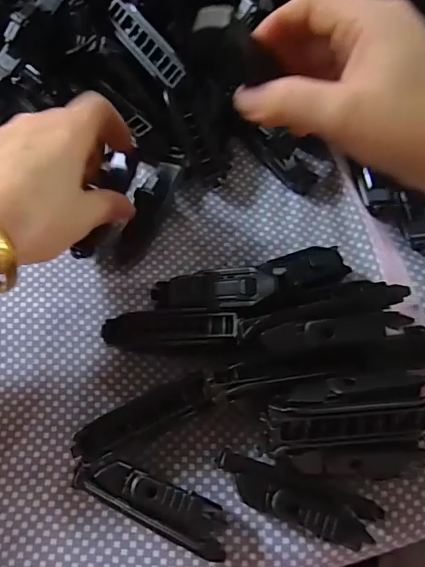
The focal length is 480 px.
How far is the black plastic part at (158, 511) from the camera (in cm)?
23.8
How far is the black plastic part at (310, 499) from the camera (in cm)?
23.6
